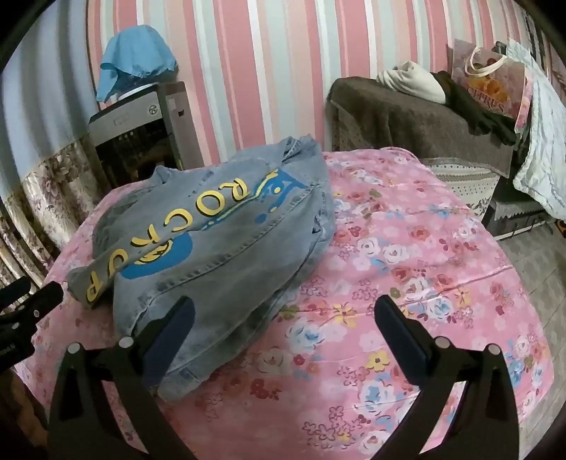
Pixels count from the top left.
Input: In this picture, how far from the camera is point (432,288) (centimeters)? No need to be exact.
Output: Close to 22cm.
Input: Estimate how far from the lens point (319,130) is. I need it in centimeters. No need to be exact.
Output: Roughly 97cm.
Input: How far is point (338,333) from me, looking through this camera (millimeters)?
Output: Looks like 205mm.
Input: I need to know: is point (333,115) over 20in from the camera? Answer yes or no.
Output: Yes.
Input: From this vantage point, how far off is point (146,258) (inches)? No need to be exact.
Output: About 9in.
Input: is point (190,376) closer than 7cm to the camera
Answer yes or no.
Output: No.
